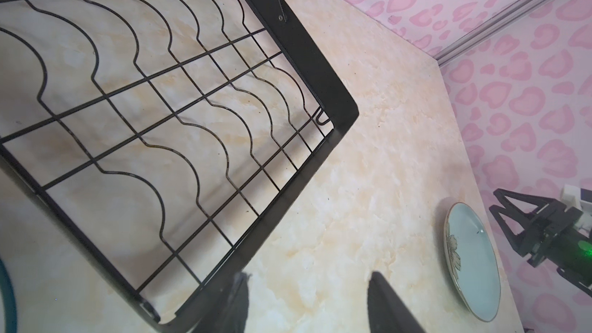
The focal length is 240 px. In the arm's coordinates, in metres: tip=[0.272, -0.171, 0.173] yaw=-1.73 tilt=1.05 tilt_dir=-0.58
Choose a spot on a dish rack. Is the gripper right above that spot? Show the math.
Dish rack: pixel (162, 101)
Where the gripper would land: (196, 281)
Gap right in the picture ≈ -0.060 m
Gap up in the picture ≈ 0.143 m
Picture right, in the arm's axes = (cos(yaw), sin(yaw)) = (cos(-1.73), sin(-1.73)) = (-0.159, -0.987)
Picture up, in the arm's axes = (-sin(yaw), cos(yaw)) = (0.987, -0.159)
Move = gap right · picture right + gap up · picture up = -0.060 · (-0.159, -0.987) + 0.143 · (0.987, -0.159) = (0.151, 0.036) m
Goal = tip + move = (0.272, -0.171) + (0.151, 0.036) = (0.423, -0.135) m
Length of the move = √(0.151² + 0.036²) = 0.155 m
Lined up (within 0.02 m)? 0.155 ≥ 0.02, so no
